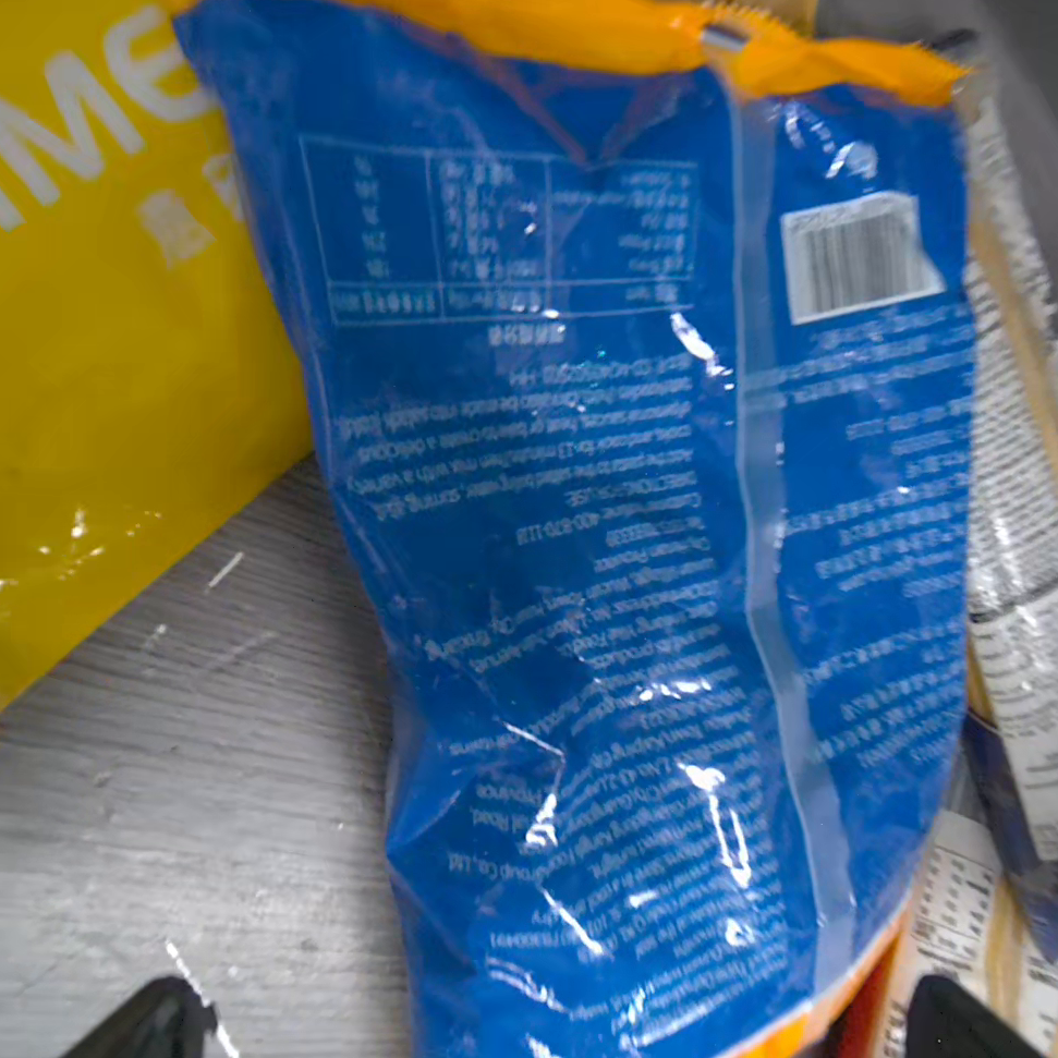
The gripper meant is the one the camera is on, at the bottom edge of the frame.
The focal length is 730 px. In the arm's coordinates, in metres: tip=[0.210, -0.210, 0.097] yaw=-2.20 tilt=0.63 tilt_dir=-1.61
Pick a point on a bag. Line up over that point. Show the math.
Bag: pixel (613, 213)
Going straight down, the gripper lands at: (391, 859)
Gap right in the image ~ 0.041 m
Gap up in the image ~ 0.112 m
Image right, in the arm's axes = (cos(yaw), sin(yaw)) = (cos(-2.20), sin(-2.20)) = (-0.589, -0.808)
Image up, in the arm's axes = (-sin(yaw), cos(yaw)) = (0.808, -0.589)
Move = gap right * image right + gap up * image up = 0.041 * (-0.589, -0.808) + 0.112 * (0.808, -0.589) = (0.066, -0.099) m
New position = tip + move = (0.210, -0.210) + (0.066, -0.099) = (0.276, -0.309) m
Distance to move = sqrt(0.066**2 + (-0.099)**2) = 0.119 m
Lined up before the move (within 0.02 m)? 0.119 >= 0.02, so no
